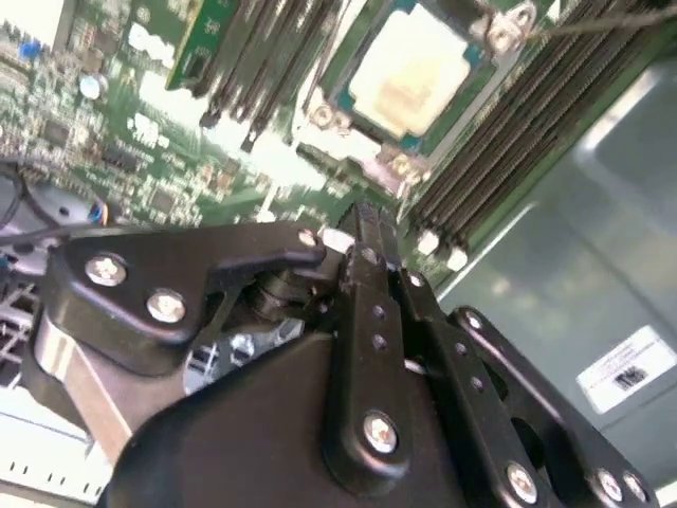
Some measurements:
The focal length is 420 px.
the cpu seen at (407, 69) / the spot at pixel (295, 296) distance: 12 centimeters.
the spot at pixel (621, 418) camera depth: 13 centimeters.
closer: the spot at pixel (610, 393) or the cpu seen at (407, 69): The spot at pixel (610, 393).
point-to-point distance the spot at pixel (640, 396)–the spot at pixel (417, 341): 9 centimeters.
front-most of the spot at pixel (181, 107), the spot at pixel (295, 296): The spot at pixel (295, 296).
